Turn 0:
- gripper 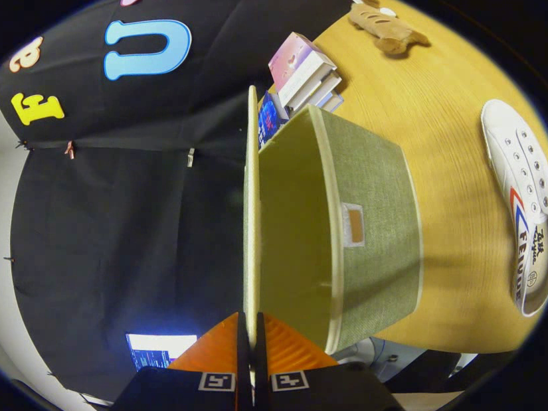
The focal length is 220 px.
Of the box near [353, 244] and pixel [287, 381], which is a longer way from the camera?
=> The box near [353, 244]
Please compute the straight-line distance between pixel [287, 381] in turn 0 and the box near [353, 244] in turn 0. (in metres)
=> About 0.140 metres
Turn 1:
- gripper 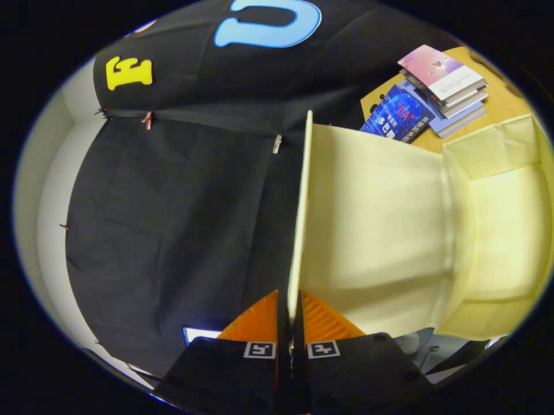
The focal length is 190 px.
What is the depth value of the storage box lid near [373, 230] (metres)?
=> About 0.177 metres
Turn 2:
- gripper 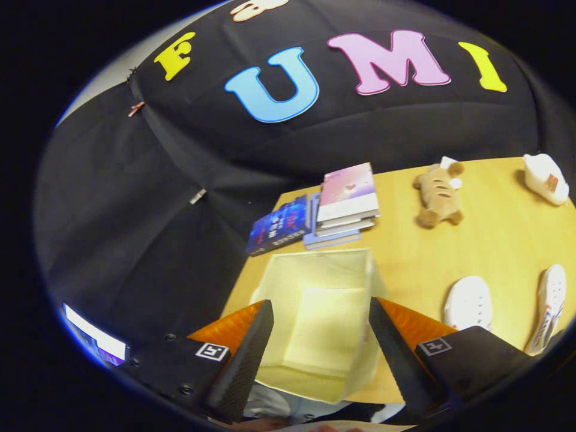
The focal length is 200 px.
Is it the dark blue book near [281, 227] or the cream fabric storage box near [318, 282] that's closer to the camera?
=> The cream fabric storage box
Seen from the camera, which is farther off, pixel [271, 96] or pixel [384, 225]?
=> Pixel [271, 96]
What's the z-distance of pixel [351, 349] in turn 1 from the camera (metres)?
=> About 0.053 metres
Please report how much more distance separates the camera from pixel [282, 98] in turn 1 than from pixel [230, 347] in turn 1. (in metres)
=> About 0.678 metres
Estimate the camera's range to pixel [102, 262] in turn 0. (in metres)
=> About 0.795 metres
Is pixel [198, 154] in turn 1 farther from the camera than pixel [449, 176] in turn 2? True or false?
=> True
